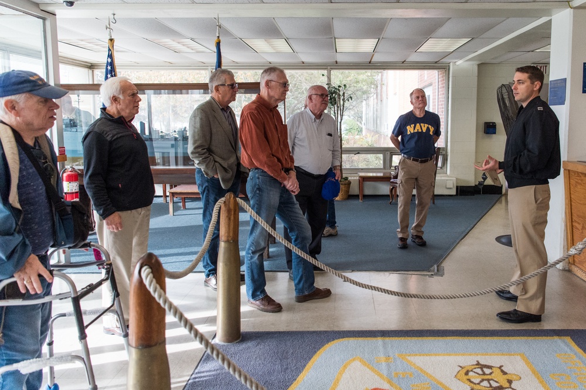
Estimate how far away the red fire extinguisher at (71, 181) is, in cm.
373.4
